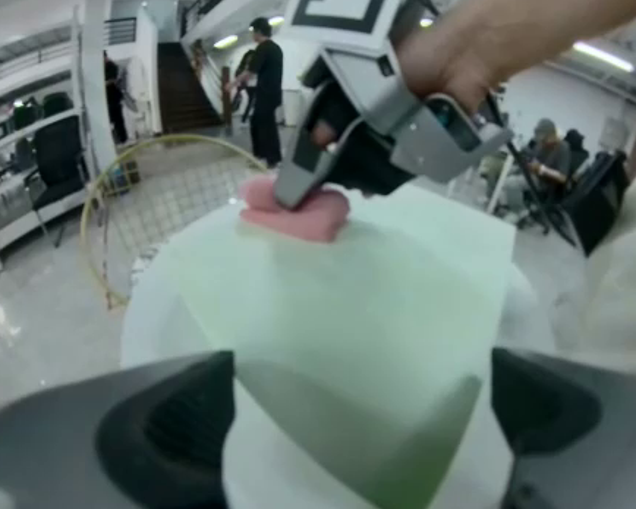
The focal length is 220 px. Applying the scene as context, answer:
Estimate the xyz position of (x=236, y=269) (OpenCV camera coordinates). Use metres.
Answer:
(-0.060, 0.011, 0.165)

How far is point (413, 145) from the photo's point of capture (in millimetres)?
115

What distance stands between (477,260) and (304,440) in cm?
14.5

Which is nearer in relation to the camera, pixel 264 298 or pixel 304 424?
pixel 304 424

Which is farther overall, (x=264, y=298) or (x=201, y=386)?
(x=264, y=298)

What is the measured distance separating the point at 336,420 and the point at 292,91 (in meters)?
4.841

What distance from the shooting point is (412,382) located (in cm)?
9.5

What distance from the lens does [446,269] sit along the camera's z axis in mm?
122

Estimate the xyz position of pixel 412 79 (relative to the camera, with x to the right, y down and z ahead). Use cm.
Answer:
(4.6, -9.4, 9.1)

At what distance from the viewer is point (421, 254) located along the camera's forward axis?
0.431 feet

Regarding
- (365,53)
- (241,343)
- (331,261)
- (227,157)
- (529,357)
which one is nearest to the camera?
(529,357)

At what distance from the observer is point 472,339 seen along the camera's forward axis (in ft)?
0.299

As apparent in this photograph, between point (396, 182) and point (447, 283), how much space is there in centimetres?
10.1

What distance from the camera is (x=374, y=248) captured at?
13.9cm

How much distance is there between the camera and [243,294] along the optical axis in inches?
5.75

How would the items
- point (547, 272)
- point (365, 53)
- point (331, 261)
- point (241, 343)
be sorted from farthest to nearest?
point (547, 272) > point (331, 261) > point (241, 343) > point (365, 53)

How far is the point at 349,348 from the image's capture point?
0.371 ft

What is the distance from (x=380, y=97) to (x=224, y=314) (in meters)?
0.148

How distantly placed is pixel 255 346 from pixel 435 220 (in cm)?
22.3

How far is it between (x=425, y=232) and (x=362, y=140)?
0.115 meters

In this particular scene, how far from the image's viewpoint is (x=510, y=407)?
5.2cm

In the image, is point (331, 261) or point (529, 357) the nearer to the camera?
point (529, 357)

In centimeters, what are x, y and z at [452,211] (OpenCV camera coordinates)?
(17.5, -5.7, 25.3)
